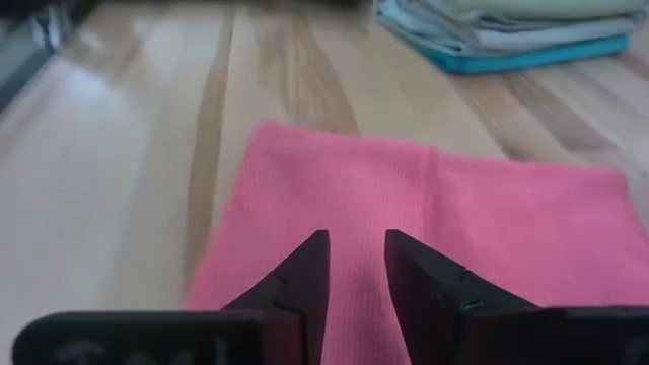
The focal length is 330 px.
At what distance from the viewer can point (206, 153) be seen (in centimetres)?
19.8

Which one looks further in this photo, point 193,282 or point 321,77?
point 321,77

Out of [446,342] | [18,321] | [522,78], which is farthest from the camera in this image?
[522,78]

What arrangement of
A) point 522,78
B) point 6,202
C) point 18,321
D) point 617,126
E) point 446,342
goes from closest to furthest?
point 446,342, point 18,321, point 6,202, point 617,126, point 522,78

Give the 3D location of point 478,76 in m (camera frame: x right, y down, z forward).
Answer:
(0.127, -0.090, 0.275)

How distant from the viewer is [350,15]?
1.174 feet

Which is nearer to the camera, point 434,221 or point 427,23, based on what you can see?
point 434,221

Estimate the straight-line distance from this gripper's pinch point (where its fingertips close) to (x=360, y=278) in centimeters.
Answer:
4.3

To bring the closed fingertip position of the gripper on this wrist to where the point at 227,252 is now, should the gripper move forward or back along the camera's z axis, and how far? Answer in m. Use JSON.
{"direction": "forward", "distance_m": 0.042}

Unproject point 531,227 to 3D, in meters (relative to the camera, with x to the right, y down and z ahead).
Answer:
(0.105, 0.022, 0.167)

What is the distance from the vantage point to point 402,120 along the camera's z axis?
229 mm

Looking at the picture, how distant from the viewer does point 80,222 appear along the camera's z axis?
0.16m

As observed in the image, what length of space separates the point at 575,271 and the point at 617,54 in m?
0.29

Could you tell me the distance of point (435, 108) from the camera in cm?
23.9

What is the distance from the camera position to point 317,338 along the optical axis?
0.07 metres

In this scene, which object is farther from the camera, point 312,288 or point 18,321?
point 18,321

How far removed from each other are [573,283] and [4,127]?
33.3 centimetres

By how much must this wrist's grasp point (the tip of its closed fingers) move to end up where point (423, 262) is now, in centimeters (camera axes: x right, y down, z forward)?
(1.3, 0.0, -3.0)

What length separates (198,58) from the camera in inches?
11.02

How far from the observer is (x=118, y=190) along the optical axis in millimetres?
176

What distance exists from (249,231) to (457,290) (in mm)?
115

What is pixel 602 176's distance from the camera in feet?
0.63

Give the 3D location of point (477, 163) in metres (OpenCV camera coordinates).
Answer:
(0.091, -0.012, 0.199)

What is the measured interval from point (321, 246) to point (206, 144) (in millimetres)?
140

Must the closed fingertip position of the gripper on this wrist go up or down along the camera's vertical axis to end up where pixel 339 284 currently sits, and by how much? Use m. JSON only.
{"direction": "down", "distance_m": 0.025}

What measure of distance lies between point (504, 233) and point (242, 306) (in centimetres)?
14.8

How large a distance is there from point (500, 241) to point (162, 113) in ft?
0.72
